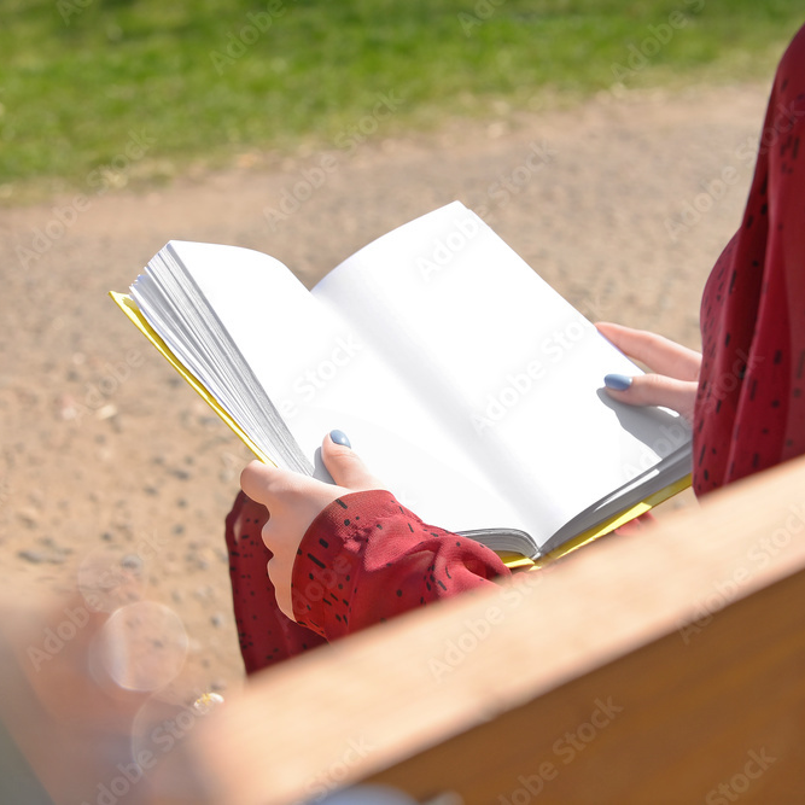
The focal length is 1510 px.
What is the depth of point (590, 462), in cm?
67.7
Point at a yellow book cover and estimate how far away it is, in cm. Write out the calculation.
Pixel: (420, 381)
Edges: (140, 275), (686, 478)
Apparent size = sqrt((686 - 140)**2 + (478 - 275)**2) = 583 px
Physical size ~ 26.5 cm
Depth = focal length * physical size / apparent size = 1510 * 26.5 / 583 = 68.6 cm
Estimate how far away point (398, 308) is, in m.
0.715
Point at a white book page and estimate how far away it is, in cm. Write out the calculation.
Pixel: (501, 362)
Edges: (374, 243), (624, 482)
Apparent size = sqrt((624 - 374)**2 + (482 - 243)**2) = 346 px
Physical size ~ 16.3 cm
Depth = focal length * physical size / apparent size = 1510 * 16.3 / 346 = 71.1 cm
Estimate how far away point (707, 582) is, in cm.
38.5
